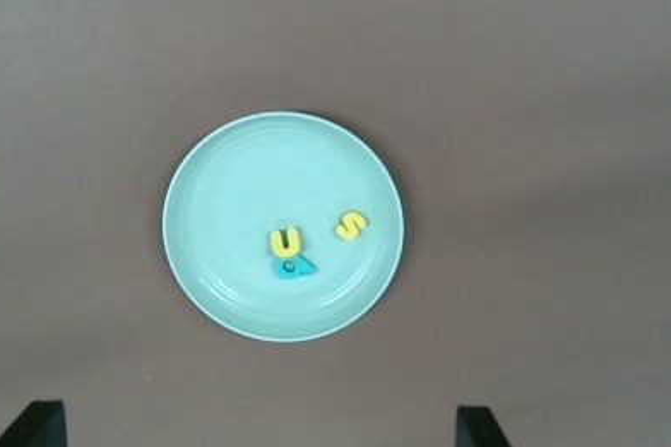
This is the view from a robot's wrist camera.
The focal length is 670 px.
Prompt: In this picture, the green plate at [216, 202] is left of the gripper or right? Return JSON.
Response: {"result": "left"}

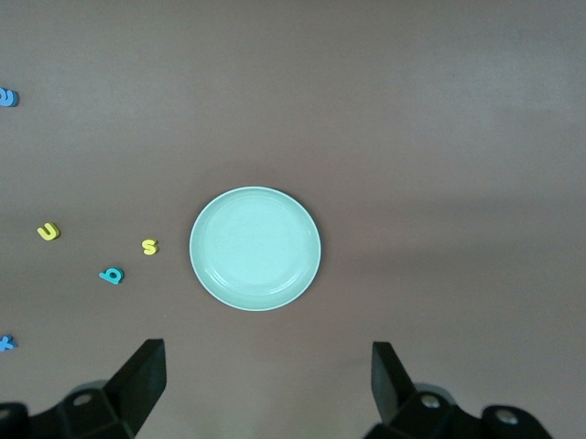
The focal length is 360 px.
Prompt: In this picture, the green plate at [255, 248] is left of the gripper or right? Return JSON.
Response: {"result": "left"}

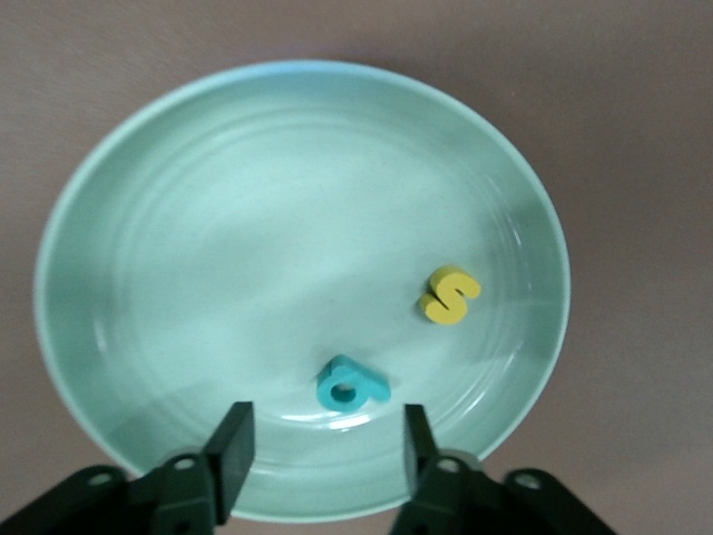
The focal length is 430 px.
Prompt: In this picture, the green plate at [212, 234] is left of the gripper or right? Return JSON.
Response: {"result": "left"}

